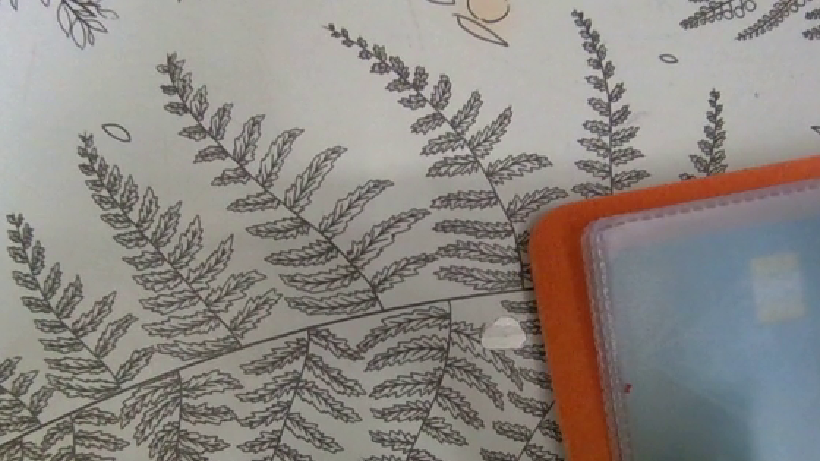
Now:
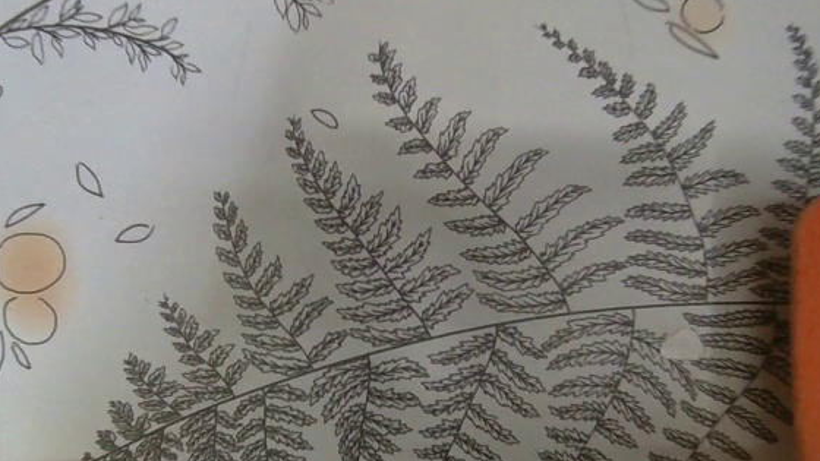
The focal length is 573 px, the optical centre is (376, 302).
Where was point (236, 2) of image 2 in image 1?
[18, 23]
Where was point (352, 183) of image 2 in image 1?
[148, 196]
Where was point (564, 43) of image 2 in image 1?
[353, 41]
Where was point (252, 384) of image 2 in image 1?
[59, 410]
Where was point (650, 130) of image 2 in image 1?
[448, 120]
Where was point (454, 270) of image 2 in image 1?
[260, 275]
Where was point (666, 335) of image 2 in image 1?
[486, 325]
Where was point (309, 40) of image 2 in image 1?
[96, 56]
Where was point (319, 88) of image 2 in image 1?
[110, 103]
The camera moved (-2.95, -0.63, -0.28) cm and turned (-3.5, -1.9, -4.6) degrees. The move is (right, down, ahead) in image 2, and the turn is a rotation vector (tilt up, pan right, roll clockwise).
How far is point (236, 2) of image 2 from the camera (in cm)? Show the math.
Same point in image 1: (18, 23)
Lens distortion: small
Without the rotation = (18, 23) rotated by (3.5, 1.9, 4.6) degrees = (57, -44)
Shift in x = 57 - 236 = -179 px
Pixels from centre = 57 - 376 = -319 px
Depth = (focal length · move right - pixels from centre · move ahead) / shift = (573 · (-2.95) - (-319) · (-0.28)) / (-179) = (-1690.35 - 89.32) / (-179) = -1779.67 / (-179) = 9.9 cm
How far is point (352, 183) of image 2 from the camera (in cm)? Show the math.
Same point in image 1: (148, 196)
Lens distortion: small
Without the rotation = (148, 196) rotated by (3.5, 1.9, 4.6) degrees = (177, 144)
Shift in x = 177 - 352 = -175 px
Pixels from centre = 177 - 376 = -199 px
Depth = (focal length · move right - pixels from centre · move ahead) / shift = (573 · (-2.95) - (-199) · (-0.28)) / (-175) = (-1690.35 - 55.72) / (-175) = -1746.07 / (-175) = 10.0 cm
